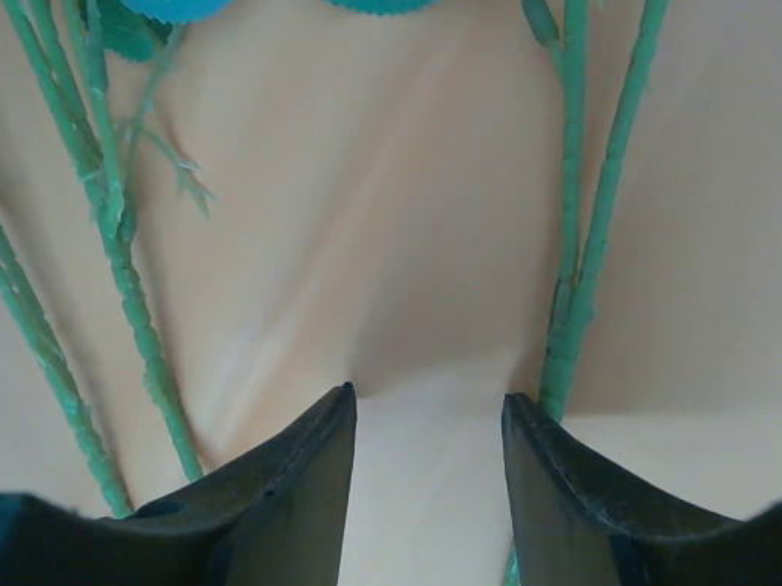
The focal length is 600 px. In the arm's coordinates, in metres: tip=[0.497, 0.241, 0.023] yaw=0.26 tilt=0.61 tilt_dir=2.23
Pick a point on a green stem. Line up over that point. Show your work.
Green stem: pixel (29, 318)
Spot straight below the gripper: (435, 393)
Offset right in the image: about -0.122 m
Offset up in the image: about 0.012 m
Image right, in the arm's axes = (cos(yaw), sin(yaw)) = (cos(0.26), sin(0.26)) = (0.966, 0.257)
Image up, in the arm's axes = (-sin(yaw), cos(yaw)) = (-0.257, 0.966)
Move = offset right * image right + offset up * image up = -0.122 * (0.966, 0.257) + 0.012 * (-0.257, 0.966) = (-0.121, -0.020) m
New position = tip + move = (0.497, 0.241) + (-0.121, -0.020) = (0.376, 0.221) m
Distance to move = sqrt((-0.121)^2 + (-0.020)^2) = 0.123 m
Lined up already (within 0.02 m)? 0.123 >= 0.02, so no
